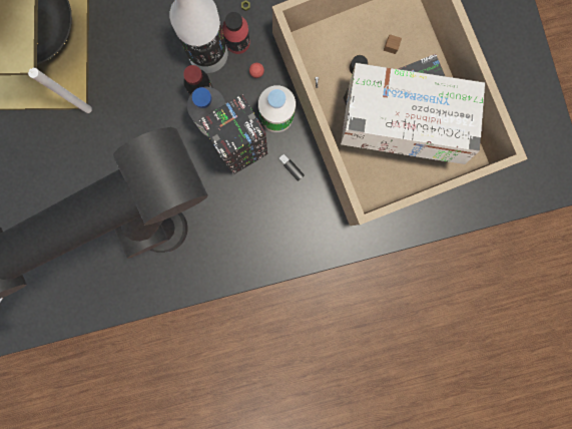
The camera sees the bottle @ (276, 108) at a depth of 91 centimeters.
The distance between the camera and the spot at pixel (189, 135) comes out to 103 centimeters.
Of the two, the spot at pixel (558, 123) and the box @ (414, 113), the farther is the spot at pixel (558, 123).
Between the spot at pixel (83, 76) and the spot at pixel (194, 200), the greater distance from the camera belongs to the spot at pixel (83, 76).
